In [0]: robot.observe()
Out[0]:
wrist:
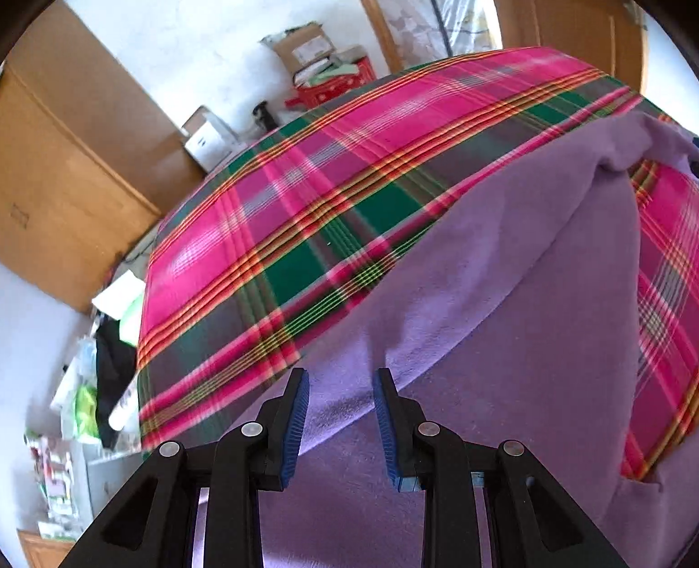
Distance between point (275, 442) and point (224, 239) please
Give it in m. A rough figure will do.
0.21 meters
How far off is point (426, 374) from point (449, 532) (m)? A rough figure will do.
0.08 meters
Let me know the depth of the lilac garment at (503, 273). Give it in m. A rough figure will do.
0.12 meters
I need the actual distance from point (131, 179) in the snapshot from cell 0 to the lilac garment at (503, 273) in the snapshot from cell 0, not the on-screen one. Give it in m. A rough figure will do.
0.95 meters
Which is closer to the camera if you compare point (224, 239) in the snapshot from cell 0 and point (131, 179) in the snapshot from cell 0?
point (224, 239) in the snapshot from cell 0
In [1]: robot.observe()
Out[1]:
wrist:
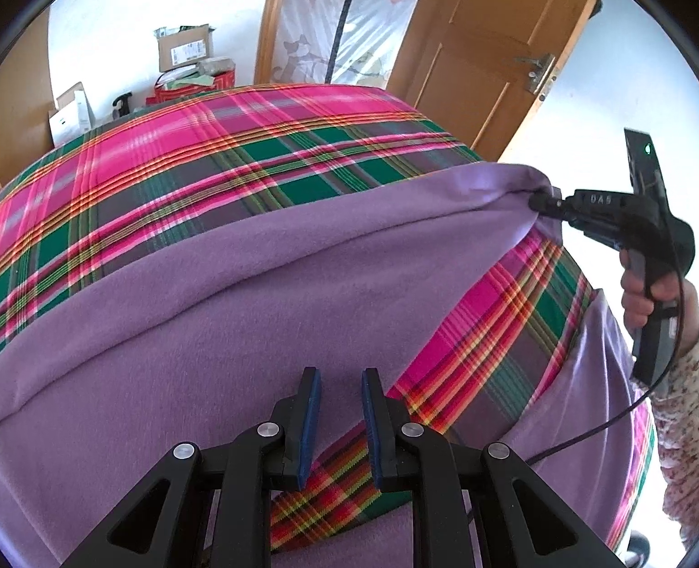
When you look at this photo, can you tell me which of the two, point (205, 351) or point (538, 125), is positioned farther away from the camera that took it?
point (538, 125)
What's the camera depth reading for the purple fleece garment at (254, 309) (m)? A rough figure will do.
0.13 meters
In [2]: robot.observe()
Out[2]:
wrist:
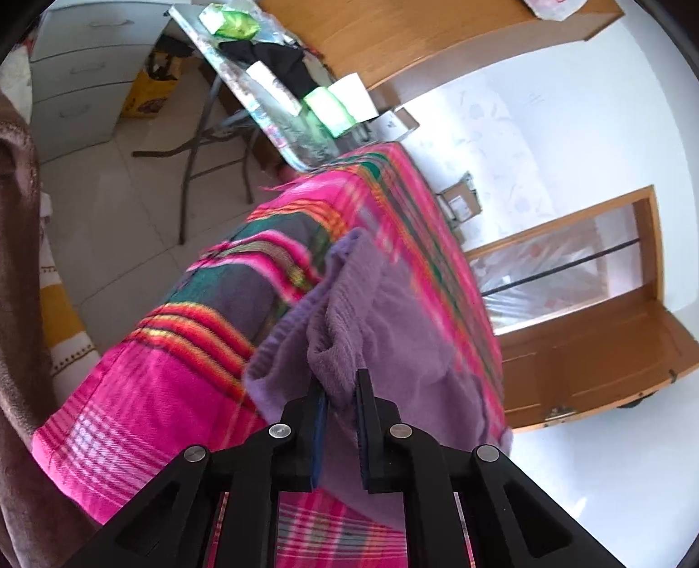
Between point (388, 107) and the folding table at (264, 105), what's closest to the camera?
the folding table at (264, 105)
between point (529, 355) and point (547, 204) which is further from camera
point (529, 355)
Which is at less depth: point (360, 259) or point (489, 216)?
point (360, 259)
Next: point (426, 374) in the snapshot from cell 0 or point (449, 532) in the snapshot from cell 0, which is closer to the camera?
point (449, 532) in the snapshot from cell 0
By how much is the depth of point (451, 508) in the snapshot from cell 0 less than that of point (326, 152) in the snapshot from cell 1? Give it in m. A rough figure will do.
0.20 meters
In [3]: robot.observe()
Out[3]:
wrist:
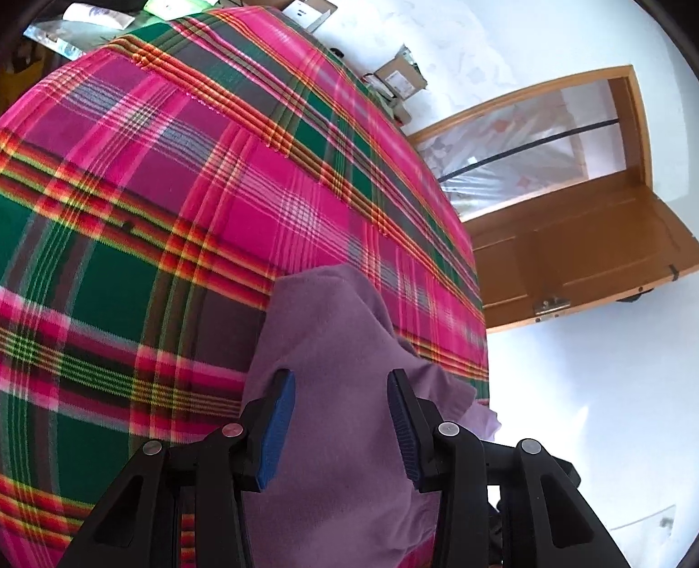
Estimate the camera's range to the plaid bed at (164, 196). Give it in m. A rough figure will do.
0.12 meters
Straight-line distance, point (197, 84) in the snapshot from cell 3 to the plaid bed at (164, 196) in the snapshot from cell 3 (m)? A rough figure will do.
0.11 meters
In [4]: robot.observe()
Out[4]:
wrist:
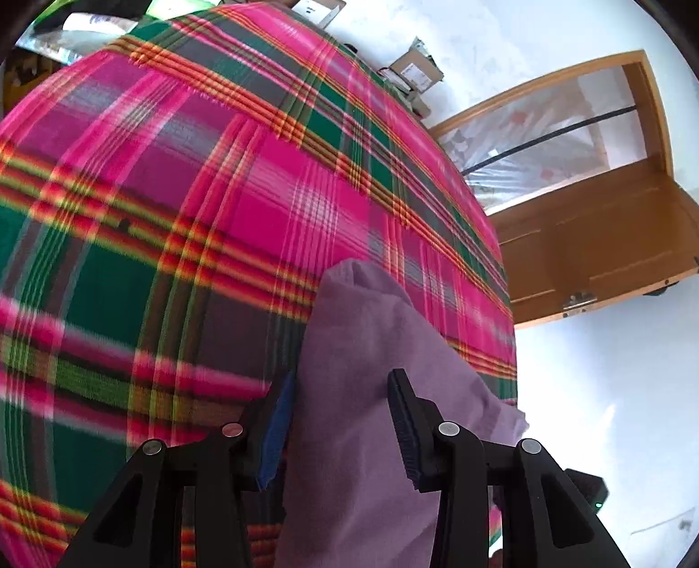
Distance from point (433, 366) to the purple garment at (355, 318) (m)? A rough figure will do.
0.06 meters
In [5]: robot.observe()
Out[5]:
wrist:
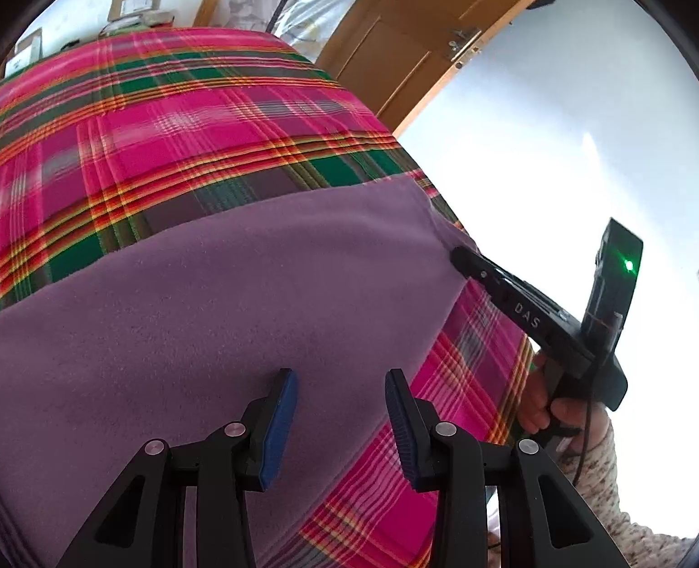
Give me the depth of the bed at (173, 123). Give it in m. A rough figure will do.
0.16 meters
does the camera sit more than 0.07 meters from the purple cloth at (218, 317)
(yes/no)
yes
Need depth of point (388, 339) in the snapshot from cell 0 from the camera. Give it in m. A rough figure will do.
0.12 meters
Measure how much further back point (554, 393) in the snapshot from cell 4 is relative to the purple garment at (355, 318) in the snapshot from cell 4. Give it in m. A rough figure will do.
0.90 meters
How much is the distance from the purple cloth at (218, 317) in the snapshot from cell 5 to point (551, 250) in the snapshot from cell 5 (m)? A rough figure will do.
1.23 meters
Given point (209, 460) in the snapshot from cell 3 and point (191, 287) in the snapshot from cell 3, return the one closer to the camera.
point (209, 460) in the snapshot from cell 3
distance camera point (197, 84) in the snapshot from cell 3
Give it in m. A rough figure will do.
0.15 meters
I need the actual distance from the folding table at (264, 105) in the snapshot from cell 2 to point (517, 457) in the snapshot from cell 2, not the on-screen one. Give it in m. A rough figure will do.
1.89 meters
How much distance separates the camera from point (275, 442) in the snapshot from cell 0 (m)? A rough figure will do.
0.07 meters
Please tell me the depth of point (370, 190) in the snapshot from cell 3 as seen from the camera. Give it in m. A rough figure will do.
0.31 meters
